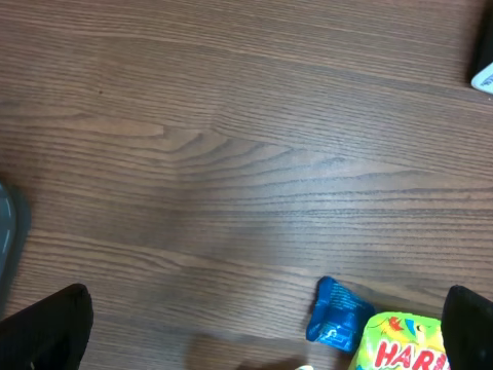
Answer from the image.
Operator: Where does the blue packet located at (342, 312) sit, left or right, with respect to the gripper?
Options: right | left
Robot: right
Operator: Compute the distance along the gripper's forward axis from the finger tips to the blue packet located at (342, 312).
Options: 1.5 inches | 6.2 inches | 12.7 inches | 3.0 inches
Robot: 6.2 inches
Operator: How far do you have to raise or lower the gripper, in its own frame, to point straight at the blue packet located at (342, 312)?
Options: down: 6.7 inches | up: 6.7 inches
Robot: down: 6.7 inches
